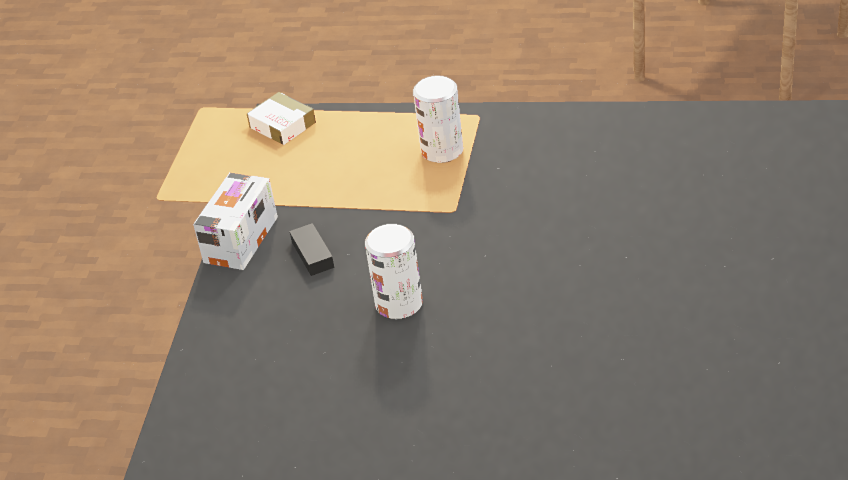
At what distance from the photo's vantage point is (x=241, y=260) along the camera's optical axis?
216.3 cm

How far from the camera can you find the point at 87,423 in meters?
3.053

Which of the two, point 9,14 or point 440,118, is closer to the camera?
point 440,118

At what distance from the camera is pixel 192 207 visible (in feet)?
11.646

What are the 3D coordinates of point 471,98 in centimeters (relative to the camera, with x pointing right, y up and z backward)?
(11.9, 35.4, -376.7)

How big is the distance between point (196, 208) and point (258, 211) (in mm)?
1386

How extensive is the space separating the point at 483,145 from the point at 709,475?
2.393 ft

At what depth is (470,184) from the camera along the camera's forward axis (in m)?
2.271

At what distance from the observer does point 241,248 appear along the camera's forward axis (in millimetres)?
2157

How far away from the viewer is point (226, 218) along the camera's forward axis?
2148 mm

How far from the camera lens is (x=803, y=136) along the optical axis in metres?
2.277

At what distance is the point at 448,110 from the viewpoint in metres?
2.251

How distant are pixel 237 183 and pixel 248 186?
0.064ft

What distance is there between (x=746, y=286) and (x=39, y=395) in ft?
5.459

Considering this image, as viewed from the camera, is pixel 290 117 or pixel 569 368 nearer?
pixel 569 368

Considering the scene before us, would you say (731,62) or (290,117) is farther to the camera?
(731,62)

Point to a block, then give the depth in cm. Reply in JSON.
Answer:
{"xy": [311, 249], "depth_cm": 216.0}

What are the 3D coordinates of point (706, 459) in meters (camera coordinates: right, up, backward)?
(0.342, -0.266, -1.825)
